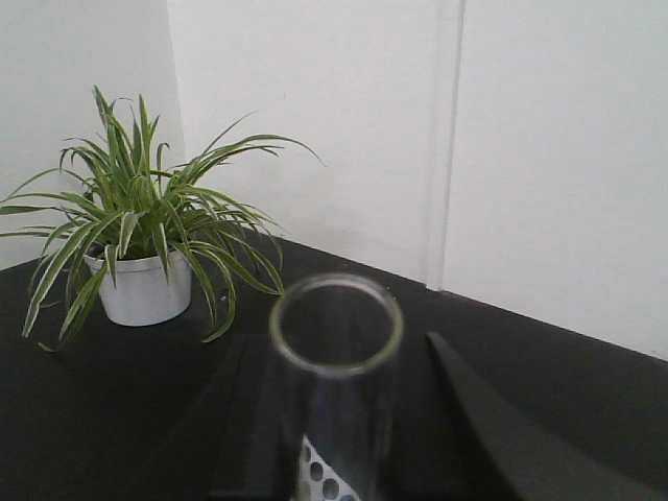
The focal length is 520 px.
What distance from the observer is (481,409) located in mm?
83

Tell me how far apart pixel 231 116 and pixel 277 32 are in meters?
0.24

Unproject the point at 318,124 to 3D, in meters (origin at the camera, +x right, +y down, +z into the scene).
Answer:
(-0.029, -0.221, 1.041)

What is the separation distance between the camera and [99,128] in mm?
1142

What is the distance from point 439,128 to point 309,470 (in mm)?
843

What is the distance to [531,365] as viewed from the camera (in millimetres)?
763

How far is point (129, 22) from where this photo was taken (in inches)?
45.12

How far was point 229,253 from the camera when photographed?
84.1cm

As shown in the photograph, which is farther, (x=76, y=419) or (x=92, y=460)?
(x=76, y=419)

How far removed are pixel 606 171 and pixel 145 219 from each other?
68.2cm

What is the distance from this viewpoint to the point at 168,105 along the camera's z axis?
1.27 metres

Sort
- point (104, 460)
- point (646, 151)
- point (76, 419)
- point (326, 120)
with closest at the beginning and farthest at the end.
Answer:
point (104, 460) → point (76, 419) → point (646, 151) → point (326, 120)

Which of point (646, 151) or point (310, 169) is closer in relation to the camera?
point (646, 151)

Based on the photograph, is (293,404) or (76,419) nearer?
(293,404)

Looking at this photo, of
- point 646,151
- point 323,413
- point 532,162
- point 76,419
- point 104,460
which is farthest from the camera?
point 532,162

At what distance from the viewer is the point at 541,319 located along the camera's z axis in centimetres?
87.6

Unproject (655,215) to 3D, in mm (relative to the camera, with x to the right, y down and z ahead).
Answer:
(451, -26, 726)

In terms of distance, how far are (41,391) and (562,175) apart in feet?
2.65

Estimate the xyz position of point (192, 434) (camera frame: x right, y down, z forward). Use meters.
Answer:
(-0.022, 0.032, 0.083)

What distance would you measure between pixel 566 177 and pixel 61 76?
38.23 inches

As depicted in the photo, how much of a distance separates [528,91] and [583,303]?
0.34 metres

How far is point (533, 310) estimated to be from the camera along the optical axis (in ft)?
2.89

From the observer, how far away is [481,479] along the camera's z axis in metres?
0.07
